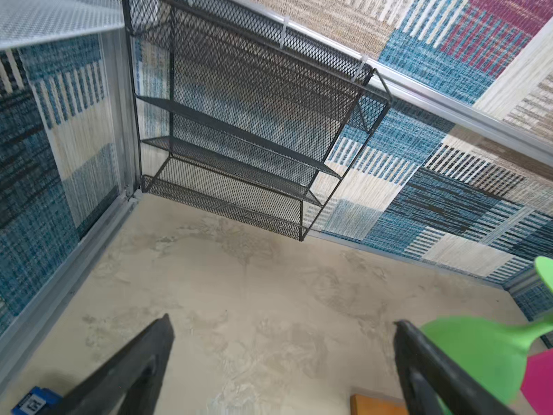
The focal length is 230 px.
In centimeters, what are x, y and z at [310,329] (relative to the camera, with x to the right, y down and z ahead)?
(6.5, 21.8, 44.8)

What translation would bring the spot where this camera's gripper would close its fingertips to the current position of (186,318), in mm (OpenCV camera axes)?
(-151, 124, 298)

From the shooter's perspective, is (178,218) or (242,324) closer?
(242,324)

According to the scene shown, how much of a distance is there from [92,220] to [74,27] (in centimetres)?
39.4

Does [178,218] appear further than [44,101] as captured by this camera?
Yes

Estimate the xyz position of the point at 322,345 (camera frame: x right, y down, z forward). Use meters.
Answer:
(0.086, 0.240, 0.435)

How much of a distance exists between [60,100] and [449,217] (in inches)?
33.44

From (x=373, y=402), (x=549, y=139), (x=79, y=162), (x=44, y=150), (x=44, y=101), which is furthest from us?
(x=549, y=139)

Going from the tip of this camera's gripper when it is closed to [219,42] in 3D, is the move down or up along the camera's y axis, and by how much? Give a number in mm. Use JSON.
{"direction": "up", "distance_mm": 291}

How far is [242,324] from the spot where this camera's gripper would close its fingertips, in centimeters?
35.6

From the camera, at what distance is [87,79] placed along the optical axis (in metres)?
0.375

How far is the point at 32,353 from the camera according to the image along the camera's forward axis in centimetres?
31.5

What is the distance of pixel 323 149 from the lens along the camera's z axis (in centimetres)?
47.7

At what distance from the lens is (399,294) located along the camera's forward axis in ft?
1.903

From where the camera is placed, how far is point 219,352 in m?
0.377

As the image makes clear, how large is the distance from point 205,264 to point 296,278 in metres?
0.193

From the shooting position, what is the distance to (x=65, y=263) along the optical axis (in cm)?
42.6

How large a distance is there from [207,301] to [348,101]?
16.32 inches

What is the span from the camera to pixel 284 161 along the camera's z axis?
51.8 centimetres

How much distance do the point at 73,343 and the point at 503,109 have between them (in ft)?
2.640

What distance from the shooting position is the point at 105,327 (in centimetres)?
35.4

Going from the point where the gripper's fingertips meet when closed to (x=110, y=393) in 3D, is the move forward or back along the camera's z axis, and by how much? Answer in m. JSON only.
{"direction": "back", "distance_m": 0.030}

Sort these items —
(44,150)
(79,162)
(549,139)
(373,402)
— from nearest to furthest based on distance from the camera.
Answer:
(44,150)
(373,402)
(79,162)
(549,139)

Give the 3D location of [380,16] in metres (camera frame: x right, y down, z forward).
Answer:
(0.164, -0.281, 0.351)

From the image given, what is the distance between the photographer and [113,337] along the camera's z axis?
0.350 meters

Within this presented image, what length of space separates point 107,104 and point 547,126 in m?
0.858

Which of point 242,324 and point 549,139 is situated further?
point 549,139
